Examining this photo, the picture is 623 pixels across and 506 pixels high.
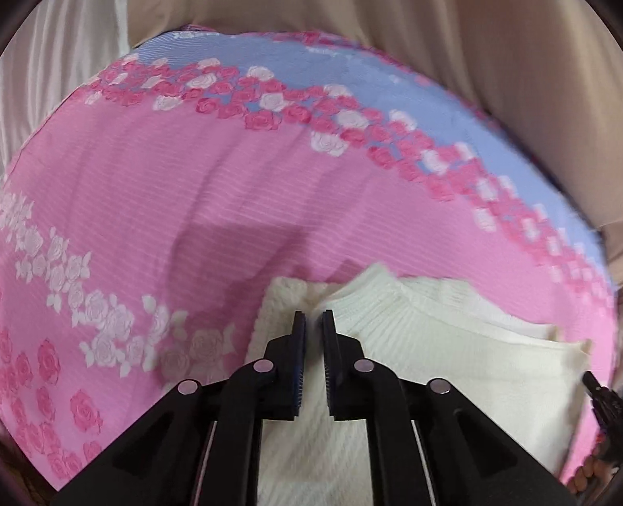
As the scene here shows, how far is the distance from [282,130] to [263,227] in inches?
4.63

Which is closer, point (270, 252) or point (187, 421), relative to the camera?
point (187, 421)

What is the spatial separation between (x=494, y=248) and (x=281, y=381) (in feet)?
0.92

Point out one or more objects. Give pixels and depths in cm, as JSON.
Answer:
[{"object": "pink rose-print sheet", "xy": [192, 202], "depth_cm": 18.3}, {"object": "white knit garment", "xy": [434, 347], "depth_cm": 16.4}]

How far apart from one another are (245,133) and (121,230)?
5.91 inches

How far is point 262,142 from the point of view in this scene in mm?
222

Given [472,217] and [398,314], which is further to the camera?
[472,217]

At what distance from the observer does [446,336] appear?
17.1 centimetres

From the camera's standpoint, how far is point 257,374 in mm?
74

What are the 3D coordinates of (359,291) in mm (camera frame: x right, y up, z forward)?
(33, -26, 166)

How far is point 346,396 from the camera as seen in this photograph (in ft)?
0.23

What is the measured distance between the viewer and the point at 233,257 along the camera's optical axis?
17.4 centimetres

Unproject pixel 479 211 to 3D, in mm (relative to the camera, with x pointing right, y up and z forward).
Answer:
(207, 51, 252)

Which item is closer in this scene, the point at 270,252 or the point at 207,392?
the point at 207,392

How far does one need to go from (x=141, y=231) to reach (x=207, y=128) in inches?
4.97

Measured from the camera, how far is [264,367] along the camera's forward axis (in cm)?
7.7

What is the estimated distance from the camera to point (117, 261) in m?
0.15

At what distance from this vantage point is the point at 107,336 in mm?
132
